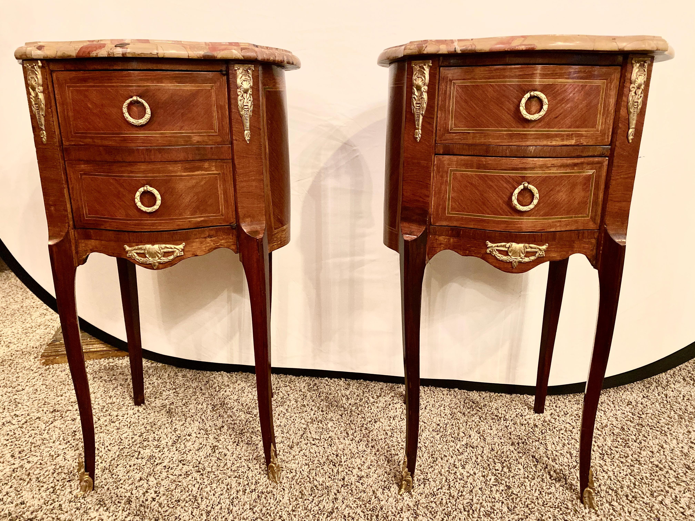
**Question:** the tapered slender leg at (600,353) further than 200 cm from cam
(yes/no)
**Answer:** no

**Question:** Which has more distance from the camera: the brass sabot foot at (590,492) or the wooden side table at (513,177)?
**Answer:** The brass sabot foot is the farther one.

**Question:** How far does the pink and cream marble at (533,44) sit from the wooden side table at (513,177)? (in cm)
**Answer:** They're about 18.4 cm apart.

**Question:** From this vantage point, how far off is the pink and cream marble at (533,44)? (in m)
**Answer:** Its depth is about 0.822 m.

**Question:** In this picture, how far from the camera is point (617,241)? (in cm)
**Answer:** Estimated at 91.5 cm.

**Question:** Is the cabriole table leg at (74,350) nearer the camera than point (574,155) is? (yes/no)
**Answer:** no

